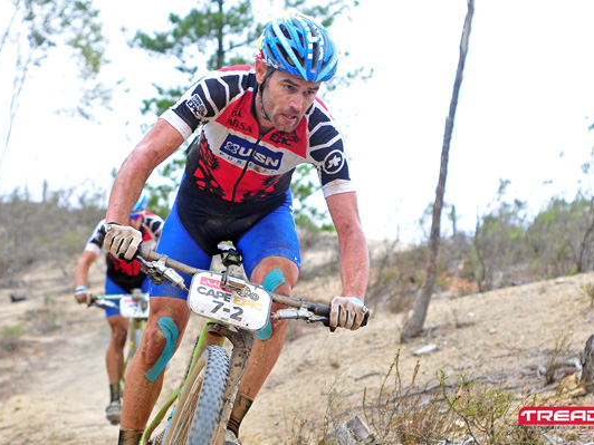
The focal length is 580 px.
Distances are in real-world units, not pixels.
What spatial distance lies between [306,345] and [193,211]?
478cm

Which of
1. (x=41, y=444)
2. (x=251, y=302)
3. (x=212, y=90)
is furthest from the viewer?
(x=41, y=444)

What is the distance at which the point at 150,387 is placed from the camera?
3.00m

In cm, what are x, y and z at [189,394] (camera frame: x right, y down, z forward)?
(-47, 76, 256)

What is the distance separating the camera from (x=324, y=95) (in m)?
10.9

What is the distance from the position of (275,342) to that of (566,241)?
22.8 ft

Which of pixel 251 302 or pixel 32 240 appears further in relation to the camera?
pixel 32 240

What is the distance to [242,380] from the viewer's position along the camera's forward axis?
113 inches

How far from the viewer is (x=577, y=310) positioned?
557 cm

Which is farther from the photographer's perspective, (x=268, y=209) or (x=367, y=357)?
(x=367, y=357)

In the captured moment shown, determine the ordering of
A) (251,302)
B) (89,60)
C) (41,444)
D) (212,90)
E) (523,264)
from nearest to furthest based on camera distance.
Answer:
(251,302) < (212,90) < (41,444) < (523,264) < (89,60)

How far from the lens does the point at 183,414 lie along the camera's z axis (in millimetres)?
2553

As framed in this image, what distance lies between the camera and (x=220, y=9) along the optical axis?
10.3 metres

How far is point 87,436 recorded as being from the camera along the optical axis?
5306mm

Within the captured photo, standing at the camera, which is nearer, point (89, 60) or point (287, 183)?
point (287, 183)

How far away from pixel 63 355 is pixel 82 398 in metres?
2.37

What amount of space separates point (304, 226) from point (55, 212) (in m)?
13.9

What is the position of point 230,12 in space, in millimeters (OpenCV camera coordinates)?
(-1174, -3708, 10265)

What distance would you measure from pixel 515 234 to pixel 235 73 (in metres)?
8.42

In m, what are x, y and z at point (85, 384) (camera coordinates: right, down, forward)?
(-3.15, 2.41, 8.62)

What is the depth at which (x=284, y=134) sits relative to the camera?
3.11 metres

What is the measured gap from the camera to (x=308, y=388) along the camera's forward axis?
5845 mm

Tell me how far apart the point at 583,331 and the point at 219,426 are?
13.0 ft
